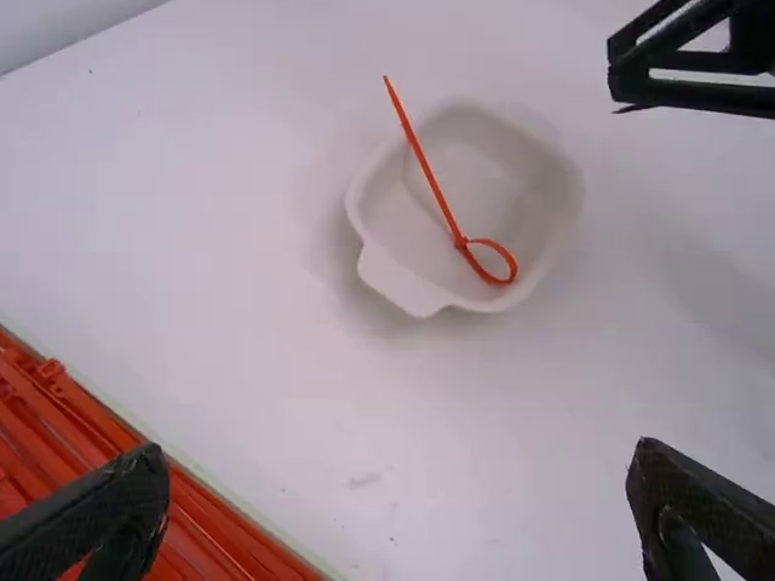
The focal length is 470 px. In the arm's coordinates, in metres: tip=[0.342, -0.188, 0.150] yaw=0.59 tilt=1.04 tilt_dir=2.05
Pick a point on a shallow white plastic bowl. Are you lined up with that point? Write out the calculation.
Shallow white plastic bowl: pixel (512, 190)
Going straight down, the gripper lands at: (333, 547)
Offset right in the picture ≈ 0.133 m
Offset up in the picture ≈ 0.272 m
Picture right, in the arm's axes = (cos(yaw), sin(yaw)) = (cos(0.59), sin(0.59)) = (0.831, 0.556)
Picture up, in the arm's axes = (-sin(yaw), cos(yaw)) = (-0.556, 0.831)
Move = offset right × picture right + offset up × picture up = 0.133 × (0.831, 0.556) + 0.272 × (-0.556, 0.831) = (-0.041, 0.300) m
Target = tip + move = (0.342, -0.188) + (-0.041, 0.300) = (0.301, 0.112) m
Length of the move = √((-0.041)² + 0.300²) = 0.303 m
Lined up (within 0.02 m)? 0.303 ≥ 0.02, so no
